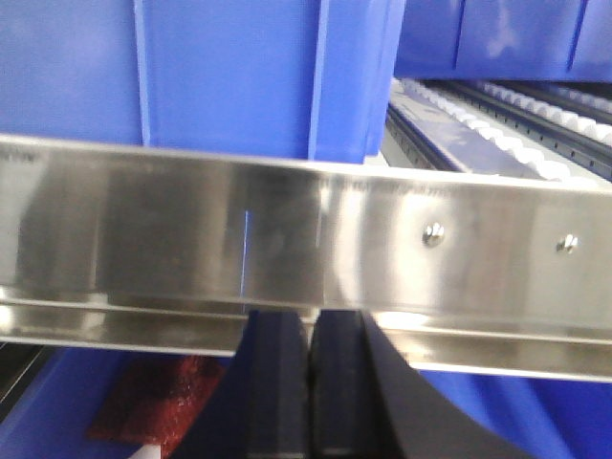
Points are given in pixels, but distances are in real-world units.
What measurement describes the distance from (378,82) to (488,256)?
92 mm

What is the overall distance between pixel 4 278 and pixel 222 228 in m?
0.10

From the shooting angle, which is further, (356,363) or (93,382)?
(93,382)

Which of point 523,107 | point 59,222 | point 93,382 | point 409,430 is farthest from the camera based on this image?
point 93,382

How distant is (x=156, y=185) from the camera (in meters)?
0.20

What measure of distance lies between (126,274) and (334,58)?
13.1 centimetres

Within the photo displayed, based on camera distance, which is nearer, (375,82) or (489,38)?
(375,82)

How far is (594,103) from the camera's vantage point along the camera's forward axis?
63.1 cm

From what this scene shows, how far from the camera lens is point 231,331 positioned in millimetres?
217

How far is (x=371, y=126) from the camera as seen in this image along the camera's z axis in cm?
22.5

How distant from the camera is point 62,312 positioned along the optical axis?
217mm

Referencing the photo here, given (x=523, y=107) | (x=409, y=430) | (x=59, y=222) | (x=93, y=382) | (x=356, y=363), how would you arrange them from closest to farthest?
1. (x=409, y=430)
2. (x=356, y=363)
3. (x=59, y=222)
4. (x=523, y=107)
5. (x=93, y=382)

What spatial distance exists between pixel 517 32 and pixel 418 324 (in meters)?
0.70

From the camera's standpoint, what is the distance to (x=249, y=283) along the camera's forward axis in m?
0.21

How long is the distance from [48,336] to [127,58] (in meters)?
0.13

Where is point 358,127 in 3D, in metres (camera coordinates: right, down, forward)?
(0.024, -0.039, 0.212)

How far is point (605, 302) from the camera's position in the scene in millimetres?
217

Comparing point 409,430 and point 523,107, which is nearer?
point 409,430

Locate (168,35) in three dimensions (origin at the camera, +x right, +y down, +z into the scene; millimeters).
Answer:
(-54, -71, 188)

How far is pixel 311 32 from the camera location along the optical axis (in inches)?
7.50

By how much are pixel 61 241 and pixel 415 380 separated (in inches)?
6.84

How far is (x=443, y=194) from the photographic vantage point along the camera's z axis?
200 mm

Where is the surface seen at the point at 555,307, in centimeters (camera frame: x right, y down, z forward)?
(11.5, 4.4, 21.8)
